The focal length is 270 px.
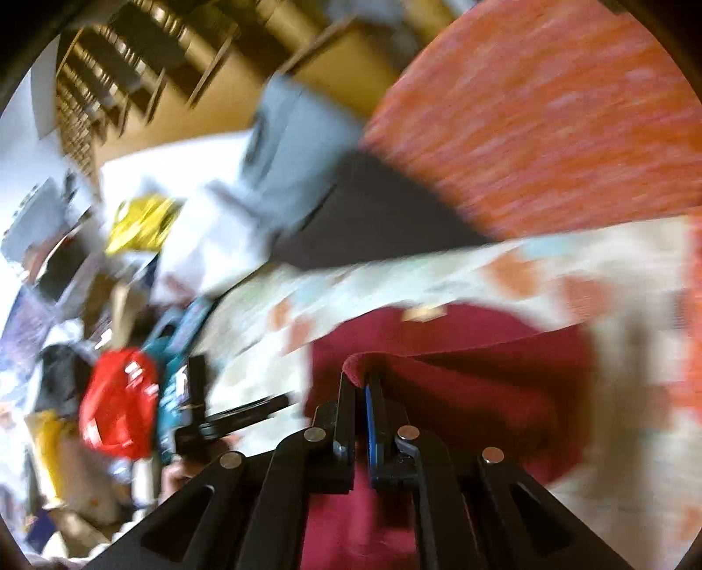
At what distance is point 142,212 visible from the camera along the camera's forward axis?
0.702 m

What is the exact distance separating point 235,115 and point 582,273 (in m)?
0.840

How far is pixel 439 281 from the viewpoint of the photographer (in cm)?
44.1

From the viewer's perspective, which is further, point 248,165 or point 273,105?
point 248,165

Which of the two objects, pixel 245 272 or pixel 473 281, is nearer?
pixel 473 281

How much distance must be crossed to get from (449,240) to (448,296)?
0.138 meters

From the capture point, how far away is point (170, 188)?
0.836m

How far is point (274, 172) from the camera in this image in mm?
562

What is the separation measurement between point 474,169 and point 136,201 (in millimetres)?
1090

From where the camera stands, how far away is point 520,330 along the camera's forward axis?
298mm

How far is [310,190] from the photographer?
56.4cm

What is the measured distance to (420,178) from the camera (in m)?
0.399

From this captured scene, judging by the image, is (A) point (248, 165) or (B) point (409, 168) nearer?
(B) point (409, 168)

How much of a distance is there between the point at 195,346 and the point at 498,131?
97.8 cm

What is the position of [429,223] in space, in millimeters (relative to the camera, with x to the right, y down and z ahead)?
(142, -161, 473)

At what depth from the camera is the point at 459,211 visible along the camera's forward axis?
1.389 ft

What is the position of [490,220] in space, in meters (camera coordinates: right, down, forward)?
(0.239, -0.156, 0.411)

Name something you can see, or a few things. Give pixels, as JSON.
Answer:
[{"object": "red bag", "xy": [118, 407]}]
